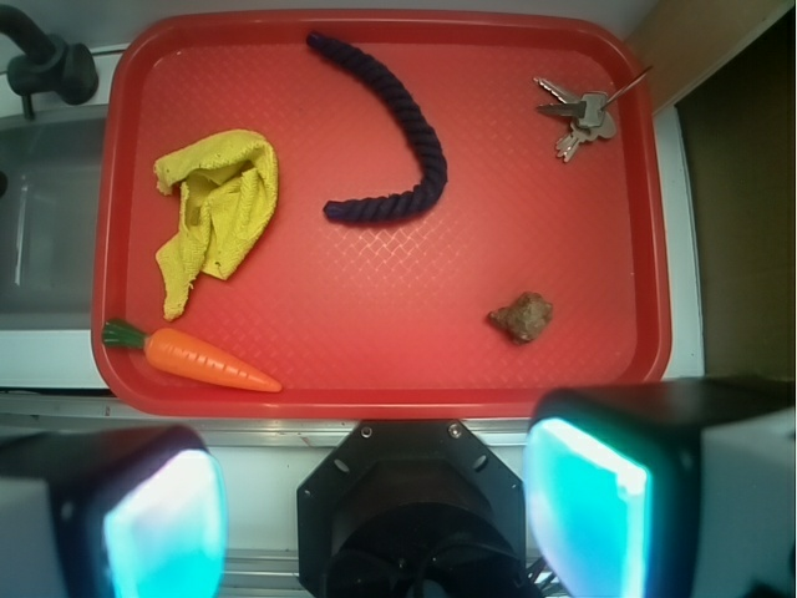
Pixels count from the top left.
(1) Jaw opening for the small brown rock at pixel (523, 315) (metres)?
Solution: 0.030m
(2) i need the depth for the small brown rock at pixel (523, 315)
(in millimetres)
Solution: 284mm
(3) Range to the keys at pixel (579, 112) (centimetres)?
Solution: 30.5cm
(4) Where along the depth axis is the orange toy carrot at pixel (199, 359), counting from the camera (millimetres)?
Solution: 281mm
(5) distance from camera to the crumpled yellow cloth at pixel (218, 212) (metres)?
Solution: 0.297m
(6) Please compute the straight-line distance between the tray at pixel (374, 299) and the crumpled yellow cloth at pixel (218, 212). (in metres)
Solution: 0.130m
